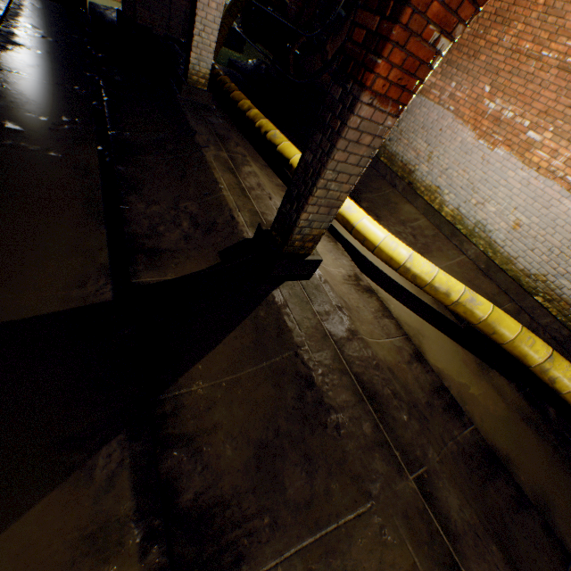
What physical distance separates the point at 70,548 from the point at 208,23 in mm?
7293

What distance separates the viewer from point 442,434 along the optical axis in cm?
300

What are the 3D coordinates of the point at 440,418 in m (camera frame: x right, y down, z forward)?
(1.71, 1.48, 3.16)

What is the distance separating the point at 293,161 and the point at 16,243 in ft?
14.3

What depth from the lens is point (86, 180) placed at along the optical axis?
379cm

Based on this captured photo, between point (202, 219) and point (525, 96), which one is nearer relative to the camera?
point (202, 219)

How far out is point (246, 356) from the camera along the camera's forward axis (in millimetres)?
2652

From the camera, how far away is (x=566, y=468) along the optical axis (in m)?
3.66

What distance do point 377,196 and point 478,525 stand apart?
6.56 meters

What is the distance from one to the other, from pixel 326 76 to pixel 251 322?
8.09 meters

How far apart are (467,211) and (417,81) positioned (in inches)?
195

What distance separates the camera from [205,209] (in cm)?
385

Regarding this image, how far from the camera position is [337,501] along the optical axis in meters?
2.03

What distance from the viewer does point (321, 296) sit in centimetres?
330

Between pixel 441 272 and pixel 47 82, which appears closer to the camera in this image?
pixel 441 272

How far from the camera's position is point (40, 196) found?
3.31 m

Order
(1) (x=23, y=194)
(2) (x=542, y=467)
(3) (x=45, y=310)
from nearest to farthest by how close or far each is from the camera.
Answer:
(3) (x=45, y=310), (1) (x=23, y=194), (2) (x=542, y=467)

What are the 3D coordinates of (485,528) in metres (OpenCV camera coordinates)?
(1.56, 1.89, 2.22)

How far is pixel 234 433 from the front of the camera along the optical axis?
2240 mm

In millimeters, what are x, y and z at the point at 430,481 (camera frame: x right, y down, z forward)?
(1156, 1562, 2277)

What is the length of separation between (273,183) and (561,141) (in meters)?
4.97

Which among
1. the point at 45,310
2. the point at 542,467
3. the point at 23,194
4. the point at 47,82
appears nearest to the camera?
the point at 45,310

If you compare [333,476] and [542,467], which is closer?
[333,476]
